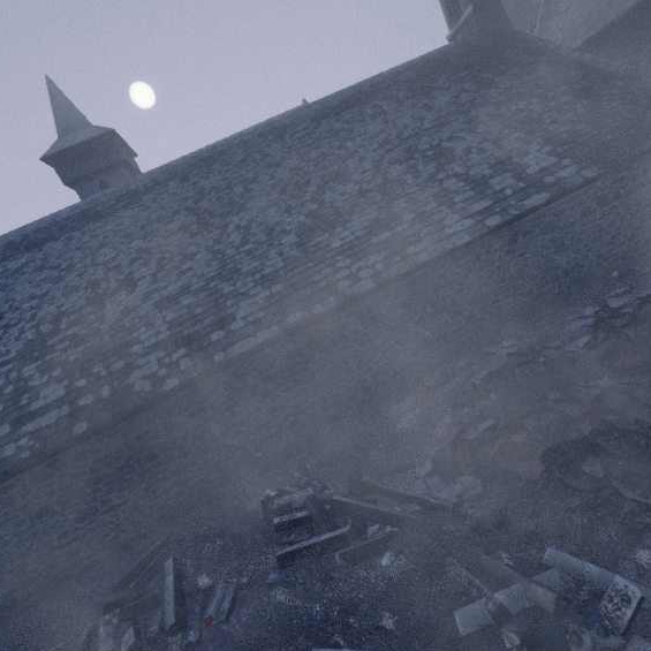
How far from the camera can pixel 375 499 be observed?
606 cm

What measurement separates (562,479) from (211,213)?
10958 millimetres

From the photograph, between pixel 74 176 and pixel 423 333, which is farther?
pixel 74 176

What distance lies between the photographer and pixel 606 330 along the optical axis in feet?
21.3

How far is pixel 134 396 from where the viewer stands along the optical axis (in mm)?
8211

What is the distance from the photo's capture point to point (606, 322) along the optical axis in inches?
260

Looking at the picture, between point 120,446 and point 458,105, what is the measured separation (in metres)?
13.9

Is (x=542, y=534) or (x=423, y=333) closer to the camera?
(x=542, y=534)

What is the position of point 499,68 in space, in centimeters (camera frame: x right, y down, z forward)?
(617, -906, 1290)

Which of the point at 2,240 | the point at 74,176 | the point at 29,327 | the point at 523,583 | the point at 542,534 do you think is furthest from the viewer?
the point at 74,176

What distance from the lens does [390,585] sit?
14.5 feet

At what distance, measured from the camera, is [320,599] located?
441cm

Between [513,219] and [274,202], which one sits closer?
[513,219]

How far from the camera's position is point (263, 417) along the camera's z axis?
8.74 metres

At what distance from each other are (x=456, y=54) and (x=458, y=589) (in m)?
17.0

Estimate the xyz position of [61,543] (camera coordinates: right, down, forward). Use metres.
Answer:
(-5.80, 4.82, 8.34)

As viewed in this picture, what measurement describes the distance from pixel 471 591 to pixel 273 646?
2.44 m

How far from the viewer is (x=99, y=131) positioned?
890 inches

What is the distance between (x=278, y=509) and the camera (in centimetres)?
677

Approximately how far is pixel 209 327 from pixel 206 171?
276 inches

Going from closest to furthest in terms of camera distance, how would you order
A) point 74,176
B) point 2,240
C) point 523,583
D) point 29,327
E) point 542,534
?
point 523,583
point 542,534
point 29,327
point 2,240
point 74,176

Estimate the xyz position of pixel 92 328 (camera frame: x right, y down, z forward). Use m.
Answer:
(-5.90, 0.10, 9.67)

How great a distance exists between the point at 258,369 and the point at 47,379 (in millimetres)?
5026
